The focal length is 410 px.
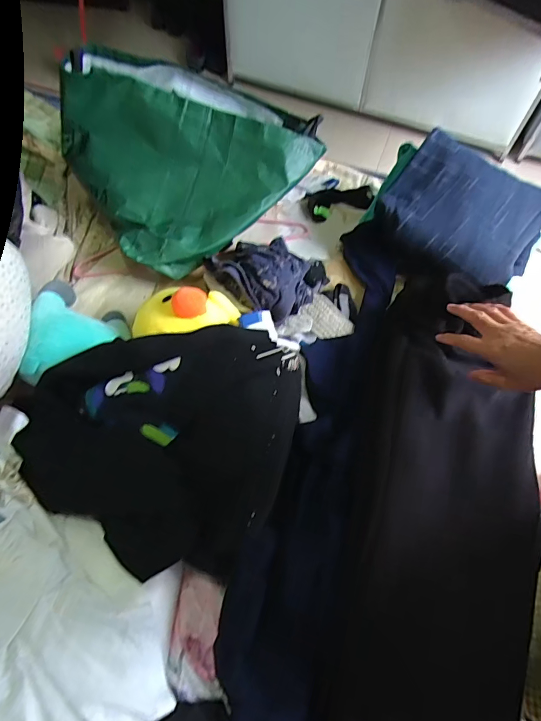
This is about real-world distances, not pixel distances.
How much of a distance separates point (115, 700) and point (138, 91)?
0.813 metres

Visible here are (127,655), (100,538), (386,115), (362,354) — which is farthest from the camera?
(386,115)

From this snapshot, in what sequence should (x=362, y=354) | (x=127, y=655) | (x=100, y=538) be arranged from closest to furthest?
(x=127, y=655) → (x=100, y=538) → (x=362, y=354)

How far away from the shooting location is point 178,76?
66.7cm

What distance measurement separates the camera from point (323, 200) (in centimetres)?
80.6

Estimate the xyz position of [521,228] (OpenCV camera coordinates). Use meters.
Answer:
(0.400, -0.211, 0.649)

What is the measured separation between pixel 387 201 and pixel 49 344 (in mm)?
557

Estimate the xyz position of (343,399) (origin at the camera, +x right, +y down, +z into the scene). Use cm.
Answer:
(10.8, 5.7, 60.0)

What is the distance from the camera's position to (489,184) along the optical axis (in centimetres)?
65.5

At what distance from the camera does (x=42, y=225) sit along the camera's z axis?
0.723 metres

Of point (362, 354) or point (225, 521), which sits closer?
point (225, 521)

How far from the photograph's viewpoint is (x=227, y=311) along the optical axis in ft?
2.058

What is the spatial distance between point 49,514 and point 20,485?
5.4cm

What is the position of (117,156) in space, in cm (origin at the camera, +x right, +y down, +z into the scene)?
(-25.7, -34.2, 68.3)

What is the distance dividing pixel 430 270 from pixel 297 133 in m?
0.324

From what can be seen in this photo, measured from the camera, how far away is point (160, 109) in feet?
2.188

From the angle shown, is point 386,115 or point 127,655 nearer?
point 127,655

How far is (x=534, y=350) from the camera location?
47.7cm

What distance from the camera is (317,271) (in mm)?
708

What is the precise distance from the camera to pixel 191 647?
471 mm

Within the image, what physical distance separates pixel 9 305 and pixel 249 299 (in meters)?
0.321

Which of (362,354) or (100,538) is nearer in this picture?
(100,538)

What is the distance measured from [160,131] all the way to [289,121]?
21.7 centimetres
